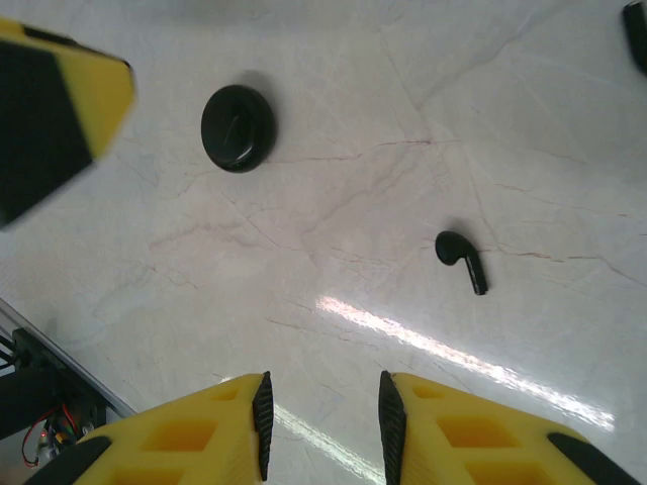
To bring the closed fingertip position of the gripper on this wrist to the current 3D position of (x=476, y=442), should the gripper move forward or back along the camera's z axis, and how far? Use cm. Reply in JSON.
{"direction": "back", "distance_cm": 2.2}

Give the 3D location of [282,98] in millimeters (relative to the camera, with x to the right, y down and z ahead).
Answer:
(-20, -81, 222)

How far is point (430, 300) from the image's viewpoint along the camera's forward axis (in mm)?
191

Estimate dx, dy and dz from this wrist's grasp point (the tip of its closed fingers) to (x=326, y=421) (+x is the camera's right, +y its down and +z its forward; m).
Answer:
(0.003, 0.073, 0.147)

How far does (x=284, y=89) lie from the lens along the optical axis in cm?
22.0

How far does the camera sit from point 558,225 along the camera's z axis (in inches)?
6.17

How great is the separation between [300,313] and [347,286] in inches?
1.53

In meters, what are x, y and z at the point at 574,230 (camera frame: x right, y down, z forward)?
(0.100, -0.005, 0.154)

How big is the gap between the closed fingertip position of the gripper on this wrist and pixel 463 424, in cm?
3.4

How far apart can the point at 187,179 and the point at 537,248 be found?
8.67 inches

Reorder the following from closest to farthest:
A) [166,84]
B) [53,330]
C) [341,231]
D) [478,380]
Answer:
[478,380] < [341,231] < [166,84] < [53,330]

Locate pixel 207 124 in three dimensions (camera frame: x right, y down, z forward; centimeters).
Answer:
(-6.5, -7.0, 23.1)

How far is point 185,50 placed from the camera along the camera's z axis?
259mm

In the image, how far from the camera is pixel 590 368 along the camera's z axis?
15.8 cm

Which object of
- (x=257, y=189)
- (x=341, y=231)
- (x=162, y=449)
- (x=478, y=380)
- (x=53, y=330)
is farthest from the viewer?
(x=53, y=330)

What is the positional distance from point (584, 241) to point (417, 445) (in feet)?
0.43

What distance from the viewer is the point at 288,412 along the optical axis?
0.26m

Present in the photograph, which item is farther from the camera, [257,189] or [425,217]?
[257,189]

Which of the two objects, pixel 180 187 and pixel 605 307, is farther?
pixel 180 187

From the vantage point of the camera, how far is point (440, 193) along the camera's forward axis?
18.1 cm

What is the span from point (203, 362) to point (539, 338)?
8.99 inches

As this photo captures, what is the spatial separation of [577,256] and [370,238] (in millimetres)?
90

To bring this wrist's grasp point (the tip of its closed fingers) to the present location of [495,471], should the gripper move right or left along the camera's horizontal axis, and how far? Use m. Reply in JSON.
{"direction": "right", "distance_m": 0.024}

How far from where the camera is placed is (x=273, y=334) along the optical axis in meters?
0.25

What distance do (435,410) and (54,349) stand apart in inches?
20.15

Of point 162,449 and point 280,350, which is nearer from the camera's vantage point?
point 162,449

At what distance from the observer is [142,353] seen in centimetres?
34.6
